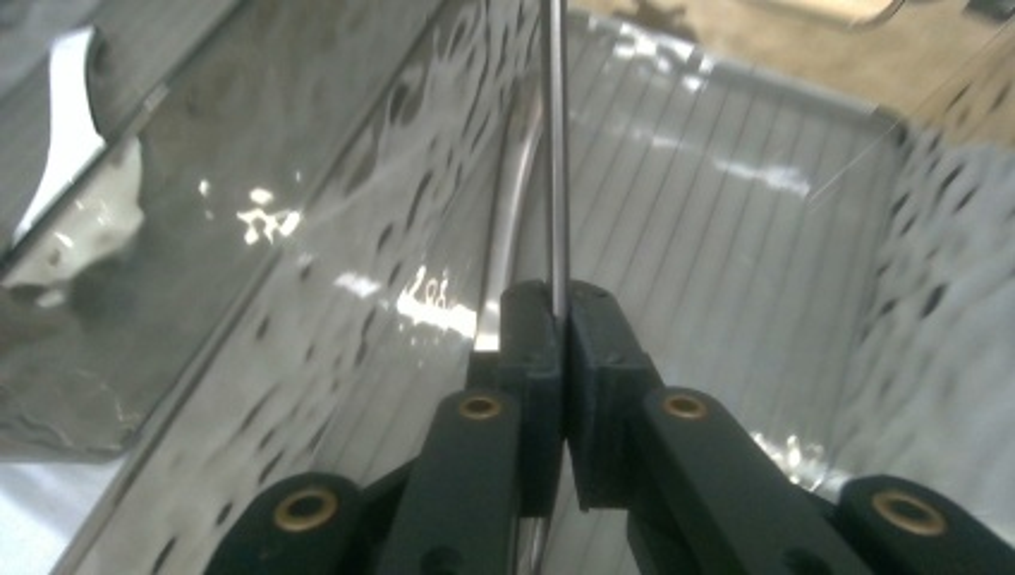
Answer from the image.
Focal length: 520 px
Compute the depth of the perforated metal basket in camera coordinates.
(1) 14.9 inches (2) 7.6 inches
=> 2
